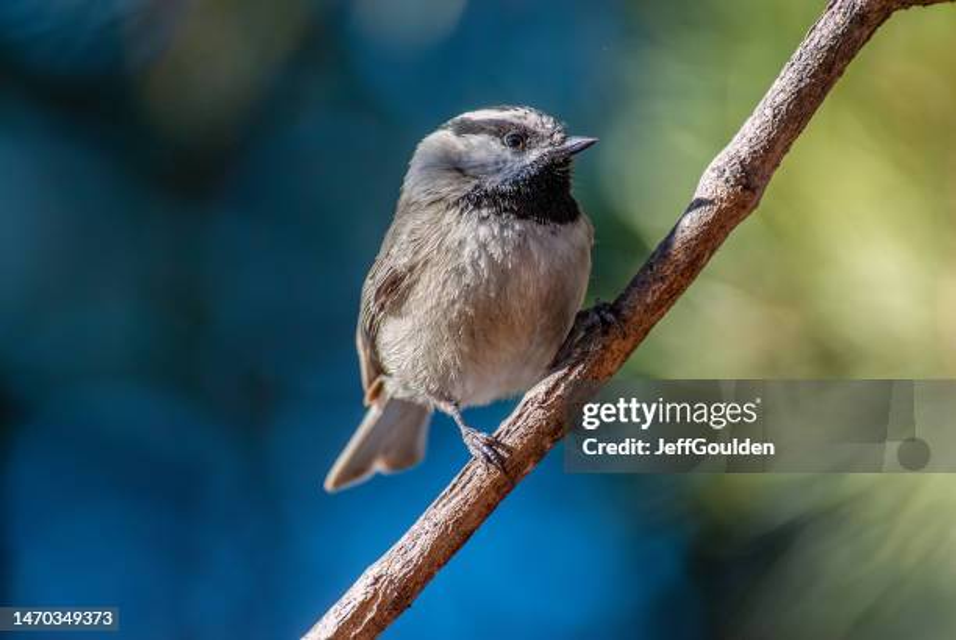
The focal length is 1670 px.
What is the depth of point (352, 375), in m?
0.402
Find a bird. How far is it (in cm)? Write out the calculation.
Pixel: (467, 284)
Edge pixels: (389, 472), (539, 113)
Size in the image = √((539 − 389)² + (472 − 113)²) = 389 px
Real size ≈ 8.3 cm
Depth = focal length × real size / size in the image = 1670 × 8.3 / 389 = 35.6 cm
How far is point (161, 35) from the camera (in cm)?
38.5
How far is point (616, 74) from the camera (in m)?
0.347
